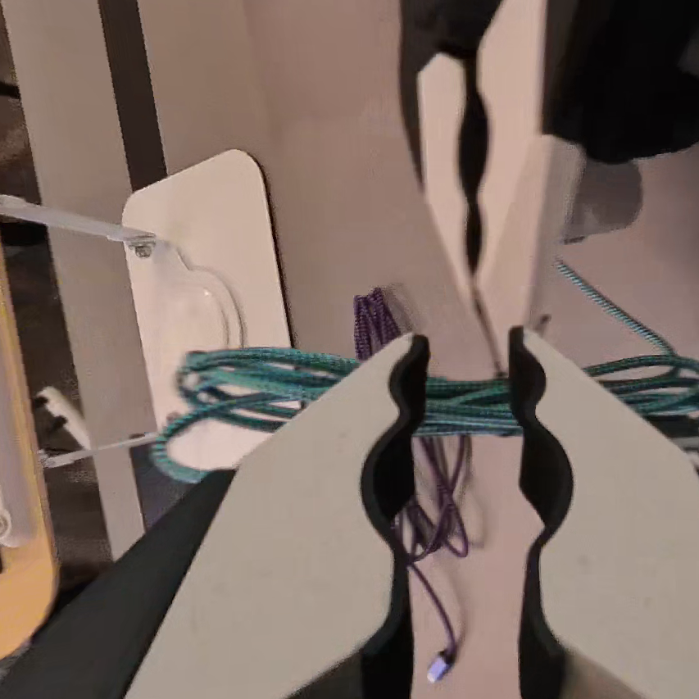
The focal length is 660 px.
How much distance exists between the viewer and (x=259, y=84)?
46.4cm

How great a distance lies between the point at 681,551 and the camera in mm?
72

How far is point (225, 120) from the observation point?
19.27 inches

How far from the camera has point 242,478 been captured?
0.314 ft

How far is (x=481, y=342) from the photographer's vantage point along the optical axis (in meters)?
0.359

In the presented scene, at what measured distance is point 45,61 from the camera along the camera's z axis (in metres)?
0.639
